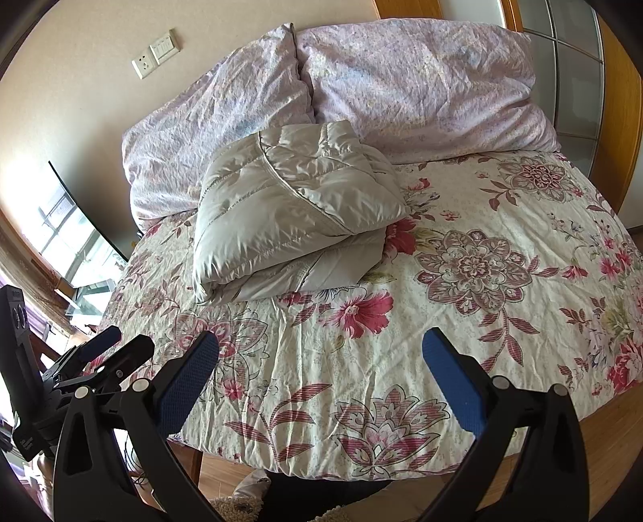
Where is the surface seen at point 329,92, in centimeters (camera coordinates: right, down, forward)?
(1.9, -34.3, 41.5)

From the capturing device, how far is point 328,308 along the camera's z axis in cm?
25.6

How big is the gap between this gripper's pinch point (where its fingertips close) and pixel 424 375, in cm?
11.4

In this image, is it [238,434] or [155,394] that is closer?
[155,394]

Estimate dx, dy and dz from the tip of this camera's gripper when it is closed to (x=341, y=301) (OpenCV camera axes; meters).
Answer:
(0.022, 0.006, 0.128)

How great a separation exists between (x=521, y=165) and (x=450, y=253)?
0.309 m

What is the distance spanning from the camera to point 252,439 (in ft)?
0.573

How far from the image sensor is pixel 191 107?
1.494 feet

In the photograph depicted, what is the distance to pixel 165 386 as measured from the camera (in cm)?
6.4

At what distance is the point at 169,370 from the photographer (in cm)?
7.3

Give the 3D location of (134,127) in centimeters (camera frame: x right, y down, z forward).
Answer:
(-57.3, -41.3, 51.4)

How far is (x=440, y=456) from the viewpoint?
0.405 feet

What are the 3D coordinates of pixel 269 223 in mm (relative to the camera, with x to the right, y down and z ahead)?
(-54, -40, 257)

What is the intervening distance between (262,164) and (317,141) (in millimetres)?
87

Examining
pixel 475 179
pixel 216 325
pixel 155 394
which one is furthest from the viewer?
pixel 475 179

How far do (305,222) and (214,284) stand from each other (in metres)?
0.132

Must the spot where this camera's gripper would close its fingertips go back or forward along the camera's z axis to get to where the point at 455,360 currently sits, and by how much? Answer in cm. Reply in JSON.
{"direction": "back", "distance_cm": 5.1}

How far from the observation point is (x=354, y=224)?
0.254m

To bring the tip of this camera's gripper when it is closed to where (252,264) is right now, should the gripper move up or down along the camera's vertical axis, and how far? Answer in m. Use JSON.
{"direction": "up", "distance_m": 0.033}

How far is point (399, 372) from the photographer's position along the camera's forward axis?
0.607 ft

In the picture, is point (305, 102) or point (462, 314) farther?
point (305, 102)

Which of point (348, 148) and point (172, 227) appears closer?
point (348, 148)

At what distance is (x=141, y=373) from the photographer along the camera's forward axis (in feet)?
0.855

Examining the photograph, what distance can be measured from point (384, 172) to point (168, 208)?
556mm

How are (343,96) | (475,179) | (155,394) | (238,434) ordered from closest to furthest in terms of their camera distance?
(155,394) < (238,434) < (475,179) < (343,96)

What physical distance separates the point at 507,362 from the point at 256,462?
0.235 metres

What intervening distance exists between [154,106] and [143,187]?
10.78 inches
